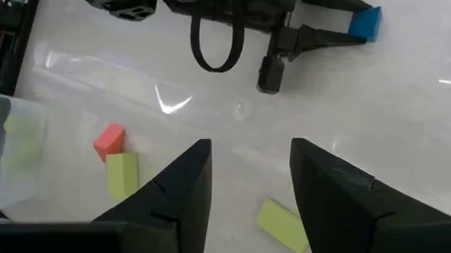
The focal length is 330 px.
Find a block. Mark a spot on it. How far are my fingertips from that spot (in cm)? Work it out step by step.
Where the fingertips would meet: pixel (259, 156), depth ≈ 10.9 cm
Block: pixel (368, 22), depth ≈ 33.1 cm
Ahead = object depth - fingertip depth = 33.1 - 10.9 = 22.2 cm
Right of the fingertips ≈ 13.2 cm
Down from the fingertips ≈ -9.7 cm
Total distance = √(ahead² + right² + down²) = √(22.2² + 13.2² + (-9.7)²) = 27.6 cm
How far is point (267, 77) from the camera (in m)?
0.316
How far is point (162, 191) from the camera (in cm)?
6.9
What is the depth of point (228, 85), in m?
0.420
